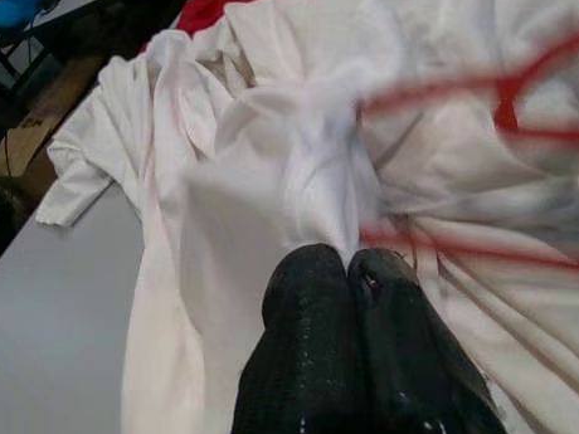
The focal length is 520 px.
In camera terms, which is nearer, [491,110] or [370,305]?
[370,305]

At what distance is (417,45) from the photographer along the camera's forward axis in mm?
276

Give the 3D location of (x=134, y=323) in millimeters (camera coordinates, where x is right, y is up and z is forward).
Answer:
(-107, -74, 344)

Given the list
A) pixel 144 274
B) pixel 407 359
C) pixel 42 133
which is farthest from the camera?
pixel 42 133

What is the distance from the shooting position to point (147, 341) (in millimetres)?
325

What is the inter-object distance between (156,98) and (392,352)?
0.422 m

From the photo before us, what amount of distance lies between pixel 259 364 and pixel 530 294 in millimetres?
177

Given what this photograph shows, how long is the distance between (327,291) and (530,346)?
15.9 cm

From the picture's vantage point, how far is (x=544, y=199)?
21.8cm

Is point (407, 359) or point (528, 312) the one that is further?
point (528, 312)

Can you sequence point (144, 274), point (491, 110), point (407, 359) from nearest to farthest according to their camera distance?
point (407, 359), point (491, 110), point (144, 274)

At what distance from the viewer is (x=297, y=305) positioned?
0.072 meters

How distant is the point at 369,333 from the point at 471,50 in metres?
0.227

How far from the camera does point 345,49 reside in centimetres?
28.3

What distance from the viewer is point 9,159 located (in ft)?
3.841

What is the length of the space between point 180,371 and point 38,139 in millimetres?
1003

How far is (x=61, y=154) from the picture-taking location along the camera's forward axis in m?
0.549

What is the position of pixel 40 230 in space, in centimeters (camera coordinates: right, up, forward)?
(-27.0, -1.6, 54.7)

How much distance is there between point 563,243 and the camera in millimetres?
216

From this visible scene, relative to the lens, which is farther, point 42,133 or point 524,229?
point 42,133

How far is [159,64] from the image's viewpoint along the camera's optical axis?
469 mm

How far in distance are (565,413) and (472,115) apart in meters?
0.139

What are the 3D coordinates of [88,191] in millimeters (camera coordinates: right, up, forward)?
(-202, 25, 508)
